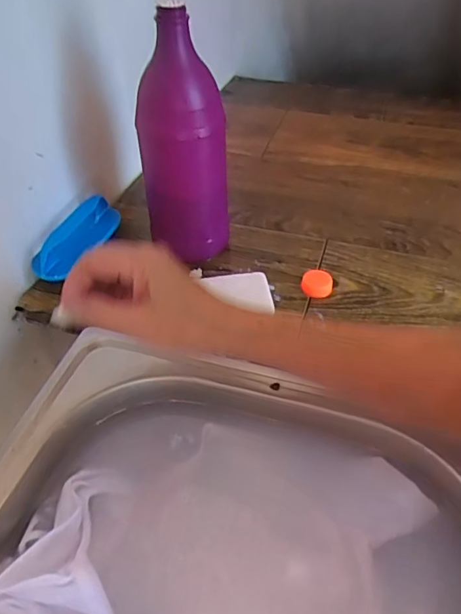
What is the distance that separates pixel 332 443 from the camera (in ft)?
1.48

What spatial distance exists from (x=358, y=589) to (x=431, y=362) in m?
0.17

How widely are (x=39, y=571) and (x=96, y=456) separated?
0.10m

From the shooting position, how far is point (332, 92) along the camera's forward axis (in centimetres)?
92.6

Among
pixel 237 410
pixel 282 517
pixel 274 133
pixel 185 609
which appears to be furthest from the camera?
pixel 274 133

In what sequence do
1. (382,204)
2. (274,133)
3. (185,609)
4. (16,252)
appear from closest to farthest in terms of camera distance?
1. (185,609)
2. (16,252)
3. (382,204)
4. (274,133)

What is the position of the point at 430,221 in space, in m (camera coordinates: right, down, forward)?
(0.249, -0.107, 0.632)

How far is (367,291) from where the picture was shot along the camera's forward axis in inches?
21.04

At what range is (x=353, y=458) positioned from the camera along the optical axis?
0.44 metres

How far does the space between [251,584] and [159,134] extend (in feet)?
1.23

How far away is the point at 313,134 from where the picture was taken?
2.629 feet

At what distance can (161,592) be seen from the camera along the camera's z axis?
1.175 ft

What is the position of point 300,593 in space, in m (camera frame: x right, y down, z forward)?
(0.049, 0.203, 0.360)

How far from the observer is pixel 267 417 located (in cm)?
45.8

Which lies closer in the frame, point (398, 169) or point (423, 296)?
point (423, 296)

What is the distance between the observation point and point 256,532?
38.1 cm

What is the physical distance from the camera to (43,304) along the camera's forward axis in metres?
0.52

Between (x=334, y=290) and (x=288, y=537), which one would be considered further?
(x=334, y=290)

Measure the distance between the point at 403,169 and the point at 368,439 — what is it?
0.44 meters

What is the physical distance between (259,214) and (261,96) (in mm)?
417

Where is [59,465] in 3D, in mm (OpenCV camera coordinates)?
(-144, 133, 427)

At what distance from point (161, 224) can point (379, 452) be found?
0.31m

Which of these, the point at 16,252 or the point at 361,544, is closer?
the point at 361,544
